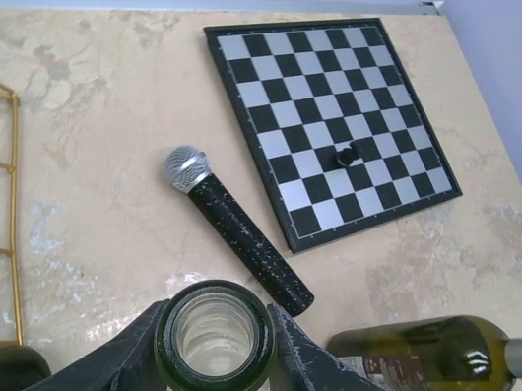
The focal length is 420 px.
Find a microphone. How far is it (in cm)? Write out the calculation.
Position in the image: (190, 174)
Edges: (173, 150), (299, 314)
Span in the image = √((299 − 173)² + (314 − 150)²) = 207 px
Real span ≈ 22.8 cm
Depth = focal length × real span ÷ span in the image = 420 × 22.8 ÷ 207 = 46.3 cm
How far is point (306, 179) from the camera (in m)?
0.539
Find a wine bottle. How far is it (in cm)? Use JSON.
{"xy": [448, 355], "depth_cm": 33.8}
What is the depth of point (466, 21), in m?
0.776
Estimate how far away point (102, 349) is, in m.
0.098
